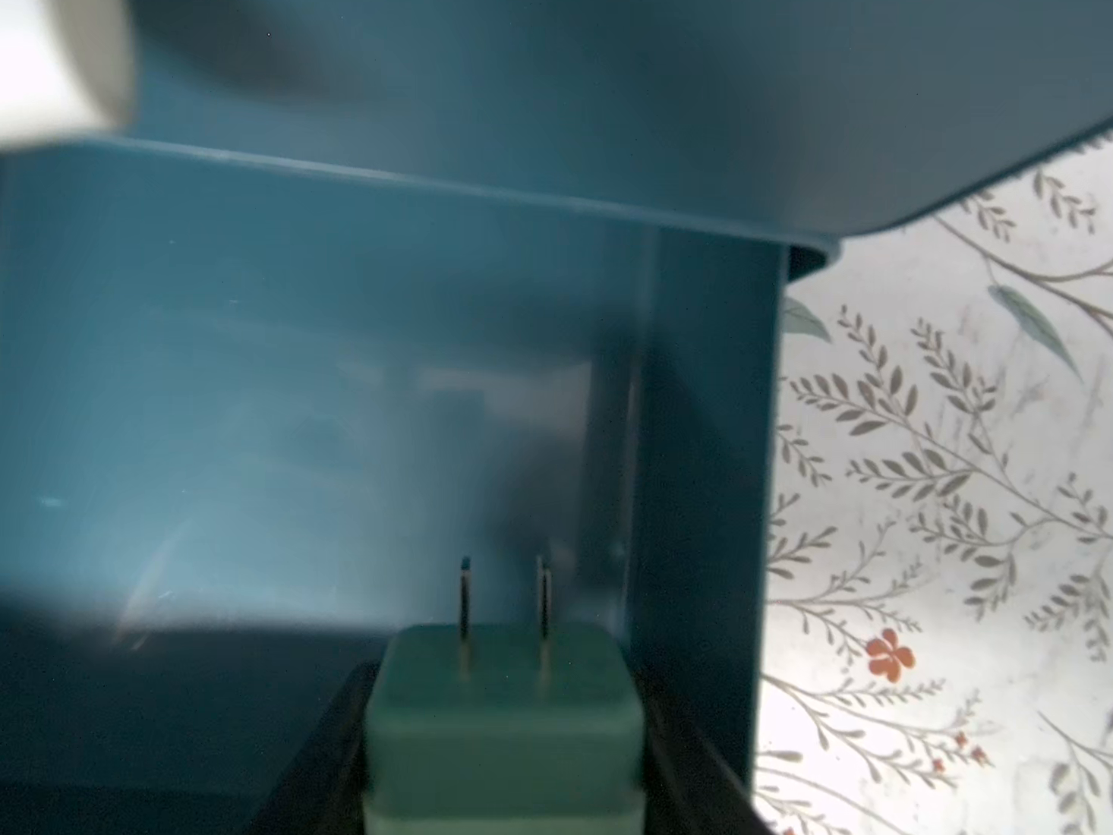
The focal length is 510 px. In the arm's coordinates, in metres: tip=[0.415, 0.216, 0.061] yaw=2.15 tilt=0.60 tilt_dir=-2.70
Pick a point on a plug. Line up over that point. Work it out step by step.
Plug: pixel (503, 742)
Spot straight below the gripper: (517, 693)
Gap right in the picture ≈ -0.006 m
Gap up in the picture ≈ 0.006 m, after correcting for the viewing angle (in raw pixels, the point is below the landing spot)
Picture right, in the arm's axes = (cos(yaw), sin(yaw)) = (cos(2.15), sin(2.15)) = (-0.547, 0.837)
Picture up, in the arm's axes = (-sin(yaw), cos(yaw)) = (-0.837, -0.547)
Move = gap right * picture right + gap up * picture up = -0.006 * (-0.547, 0.837) + 0.006 * (-0.837, -0.547) = (-0.002, -0.008) m
New position = tip + move = (0.415, 0.216) + (-0.002, -0.008) = (0.413, 0.208) m
Distance to move = sqrt((-0.002)^2 + (-0.008)^2) = 0.008 m
Lined up before moving (within 0.02 m)? 0.008 < 0.02, so yes
